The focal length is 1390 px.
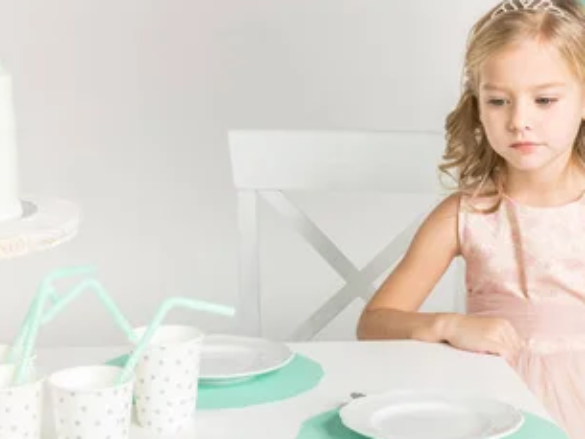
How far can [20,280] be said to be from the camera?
9.65ft

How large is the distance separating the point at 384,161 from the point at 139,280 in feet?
2.77

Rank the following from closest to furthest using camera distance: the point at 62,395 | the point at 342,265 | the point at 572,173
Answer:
the point at 62,395 < the point at 572,173 < the point at 342,265

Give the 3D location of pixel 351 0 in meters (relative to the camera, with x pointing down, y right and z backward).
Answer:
(-0.44, 0.12, -2.81)

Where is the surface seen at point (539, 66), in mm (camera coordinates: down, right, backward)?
(-205, 330, -1856)

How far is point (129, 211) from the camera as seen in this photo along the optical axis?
9.55ft

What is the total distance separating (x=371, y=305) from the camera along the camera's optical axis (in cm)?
194

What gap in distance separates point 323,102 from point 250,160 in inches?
23.3

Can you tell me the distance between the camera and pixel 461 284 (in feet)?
7.47

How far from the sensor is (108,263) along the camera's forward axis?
293 cm

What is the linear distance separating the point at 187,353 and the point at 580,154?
0.90 metres

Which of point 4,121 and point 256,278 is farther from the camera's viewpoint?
point 256,278

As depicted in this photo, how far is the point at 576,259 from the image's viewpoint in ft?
6.17

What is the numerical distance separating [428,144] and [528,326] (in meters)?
0.46

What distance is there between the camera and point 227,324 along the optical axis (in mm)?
2881

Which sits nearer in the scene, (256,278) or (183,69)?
(256,278)

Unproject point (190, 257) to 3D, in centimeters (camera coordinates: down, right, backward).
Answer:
(8, -21, -293)

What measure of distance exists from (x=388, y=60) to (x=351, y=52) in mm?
76

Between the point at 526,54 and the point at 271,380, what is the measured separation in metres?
0.64

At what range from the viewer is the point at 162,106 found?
9.39 ft

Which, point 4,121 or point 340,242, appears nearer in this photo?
point 4,121

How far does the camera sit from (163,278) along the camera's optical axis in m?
2.94

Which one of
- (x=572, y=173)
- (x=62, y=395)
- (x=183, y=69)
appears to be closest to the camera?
(x=62, y=395)
